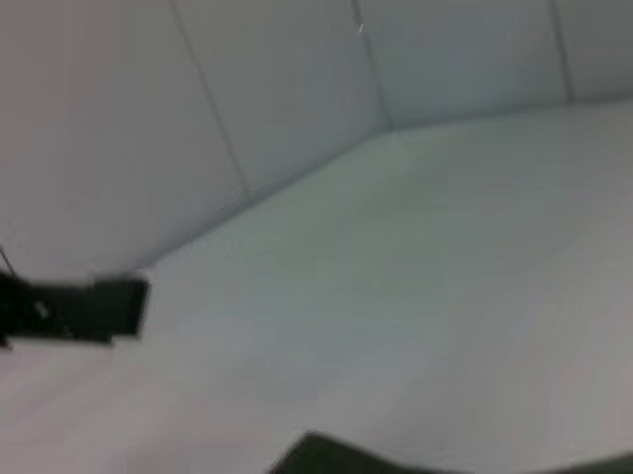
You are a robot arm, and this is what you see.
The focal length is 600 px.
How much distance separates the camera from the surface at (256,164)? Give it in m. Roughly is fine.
1.05 m, roughly.
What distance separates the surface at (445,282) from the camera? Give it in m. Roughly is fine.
The surface at (445,282) sits about 0.53 m away.
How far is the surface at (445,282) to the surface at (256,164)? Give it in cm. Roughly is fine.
Roughly 60 cm.
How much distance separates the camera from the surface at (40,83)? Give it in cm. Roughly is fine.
That's 80 cm.
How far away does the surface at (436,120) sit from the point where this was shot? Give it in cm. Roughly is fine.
Around 117 cm.
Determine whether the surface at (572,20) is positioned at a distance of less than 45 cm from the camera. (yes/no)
no
